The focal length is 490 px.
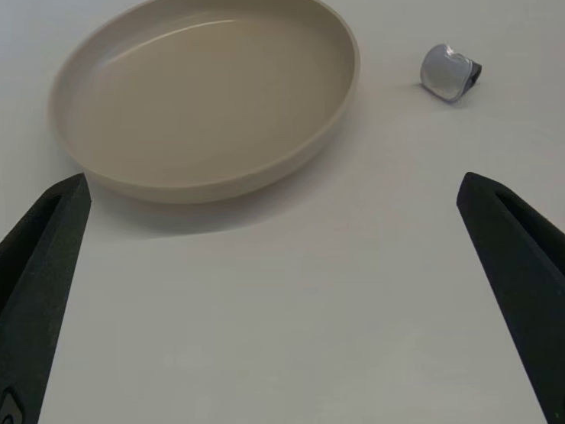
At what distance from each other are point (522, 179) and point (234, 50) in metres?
0.222

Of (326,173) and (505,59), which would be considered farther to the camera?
(505,59)

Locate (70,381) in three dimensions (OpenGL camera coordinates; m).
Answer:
(-0.106, -0.085, -0.237)

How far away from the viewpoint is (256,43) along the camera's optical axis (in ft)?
1.246

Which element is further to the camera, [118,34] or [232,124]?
[118,34]

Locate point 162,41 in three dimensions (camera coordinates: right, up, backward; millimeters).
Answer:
(-98, 138, -392)

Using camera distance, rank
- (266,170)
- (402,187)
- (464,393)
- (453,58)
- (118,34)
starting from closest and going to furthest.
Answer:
(464,393), (266,170), (402,187), (453,58), (118,34)

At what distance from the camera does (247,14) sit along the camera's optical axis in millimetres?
394

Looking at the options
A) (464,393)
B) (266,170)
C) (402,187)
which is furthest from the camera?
(402,187)

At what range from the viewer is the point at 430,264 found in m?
0.261

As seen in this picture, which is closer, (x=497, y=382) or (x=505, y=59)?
(x=497, y=382)

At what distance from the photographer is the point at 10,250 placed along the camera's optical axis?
8.7 centimetres

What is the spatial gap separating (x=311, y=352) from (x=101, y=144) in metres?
0.202

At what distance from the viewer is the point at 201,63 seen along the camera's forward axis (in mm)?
373

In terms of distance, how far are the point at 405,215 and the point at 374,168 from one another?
0.125 ft

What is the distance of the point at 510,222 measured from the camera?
101 millimetres

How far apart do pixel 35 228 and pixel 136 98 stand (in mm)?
283

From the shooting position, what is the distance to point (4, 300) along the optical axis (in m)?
0.080

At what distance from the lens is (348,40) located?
1.079ft

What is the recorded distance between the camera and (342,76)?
330 millimetres

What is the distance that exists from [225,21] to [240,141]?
0.439ft

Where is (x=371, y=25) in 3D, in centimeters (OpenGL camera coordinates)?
(6.9, 14.6, -39.2)

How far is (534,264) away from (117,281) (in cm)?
22.7
